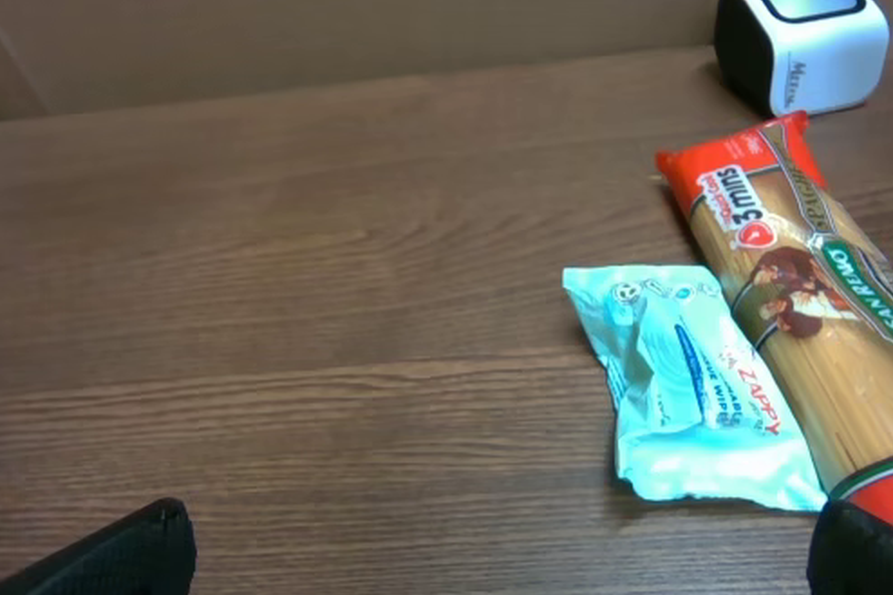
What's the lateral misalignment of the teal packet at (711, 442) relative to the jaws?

For the fingers to line up with the teal packet at (711, 442), the hand should shift 3.5 inches to the right.

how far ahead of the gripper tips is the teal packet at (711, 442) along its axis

Ignoring sideways offset, the teal packet at (711, 442) is ahead of the fingertips along the tool axis by 4.7 inches.

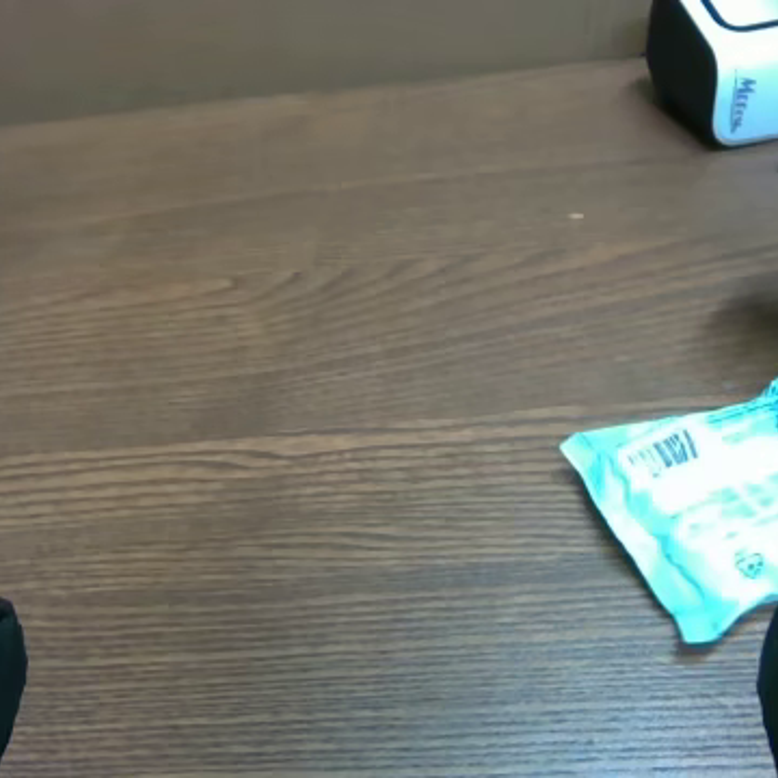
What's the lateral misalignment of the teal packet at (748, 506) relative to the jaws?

For the fingers to line up with the teal packet at (748, 506), the hand should shift 5.1 inches to the right.

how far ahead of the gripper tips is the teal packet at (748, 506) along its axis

Ignoring sideways offset, the teal packet at (748, 506) is ahead of the fingertips along the tool axis by 5.2 inches.

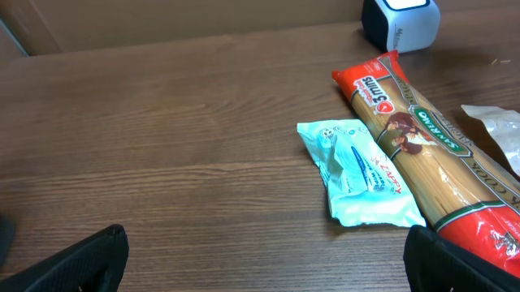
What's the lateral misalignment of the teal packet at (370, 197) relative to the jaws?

For the fingers to line up with the teal packet at (370, 197), the hand should shift 3.9 inches to the right.

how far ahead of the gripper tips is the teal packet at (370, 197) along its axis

Ignoring sideways offset, the teal packet at (370, 197) is ahead of the fingertips along the tool axis by 4.7 inches.

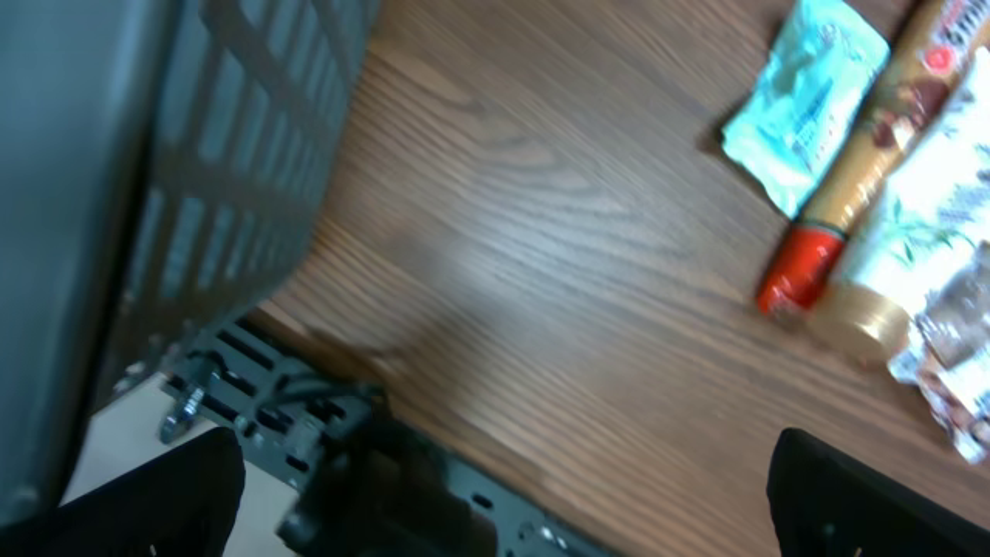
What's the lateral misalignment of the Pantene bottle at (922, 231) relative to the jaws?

For the fingers to line up with the Pantene bottle at (922, 231), the hand should shift 10.1 inches to the right.

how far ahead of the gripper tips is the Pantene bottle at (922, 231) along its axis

Ignoring sideways offset, the Pantene bottle at (922, 231) is ahead of the fingertips along the tool axis by 8.3 inches.

